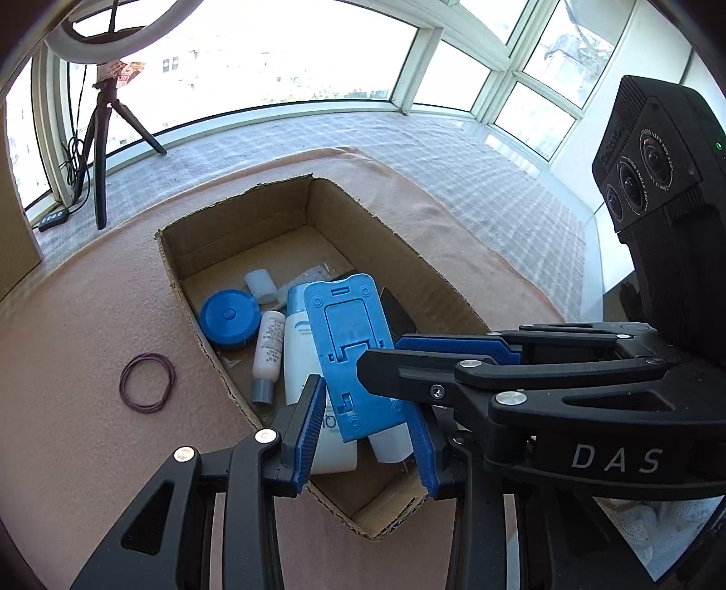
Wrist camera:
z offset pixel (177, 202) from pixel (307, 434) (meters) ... 0.19
